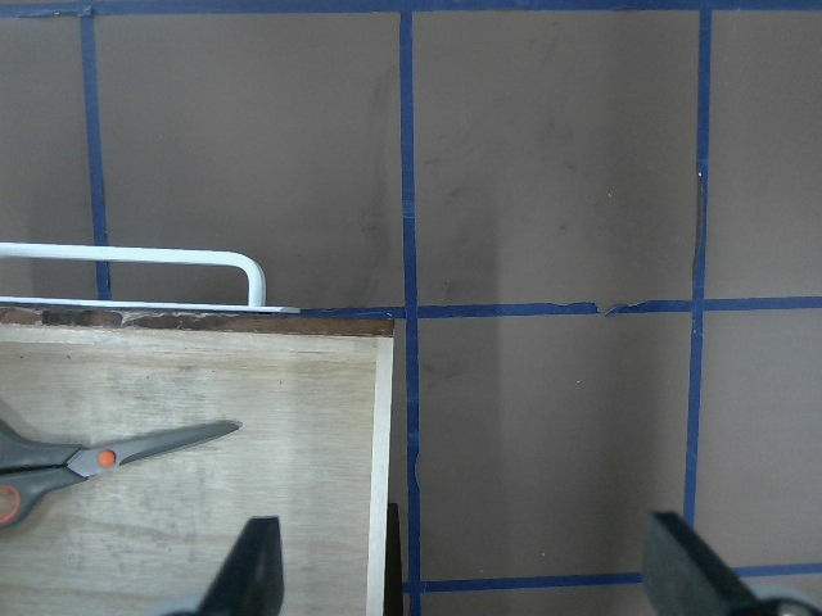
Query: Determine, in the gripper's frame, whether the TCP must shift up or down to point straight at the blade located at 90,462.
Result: down
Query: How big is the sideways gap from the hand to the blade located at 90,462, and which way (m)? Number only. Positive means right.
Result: -0.203
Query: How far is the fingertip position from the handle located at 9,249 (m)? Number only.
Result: 0.295
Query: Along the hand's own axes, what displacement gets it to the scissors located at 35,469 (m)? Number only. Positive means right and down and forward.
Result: -0.234, 0.053, 0.184
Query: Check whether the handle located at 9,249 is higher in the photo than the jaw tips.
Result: Yes.
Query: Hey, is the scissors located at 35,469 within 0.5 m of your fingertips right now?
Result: Yes.
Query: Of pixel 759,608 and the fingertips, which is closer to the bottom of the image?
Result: Pixel 759,608.
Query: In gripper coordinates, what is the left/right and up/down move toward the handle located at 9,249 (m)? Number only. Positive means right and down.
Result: -0.231, -0.075
